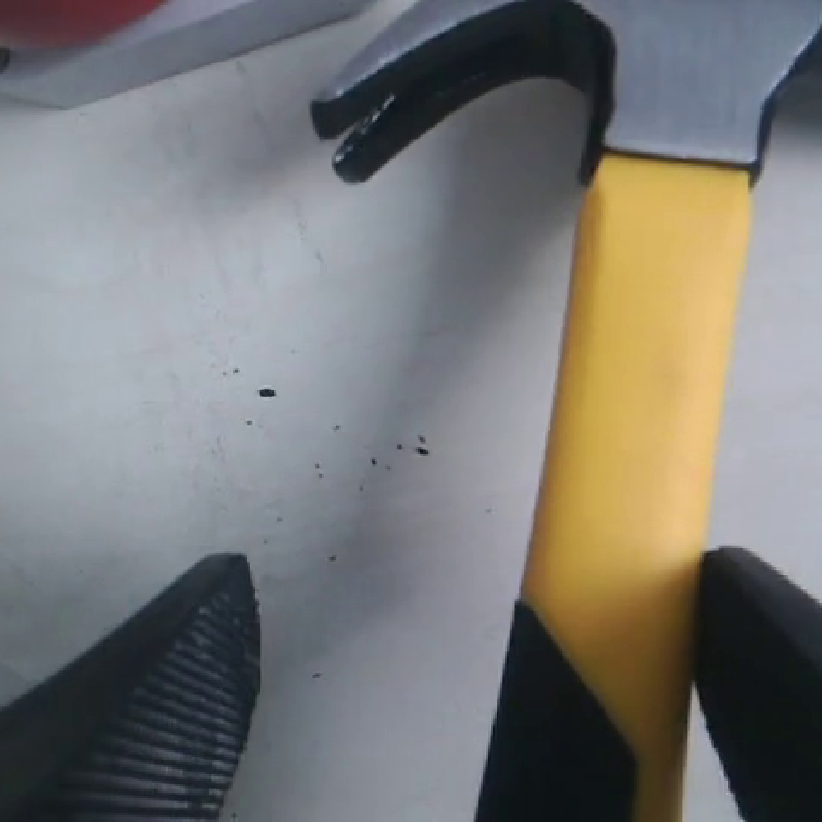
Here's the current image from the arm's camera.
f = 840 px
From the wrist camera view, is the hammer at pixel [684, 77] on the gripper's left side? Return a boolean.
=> false
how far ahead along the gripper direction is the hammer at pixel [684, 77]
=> about 1.6 cm
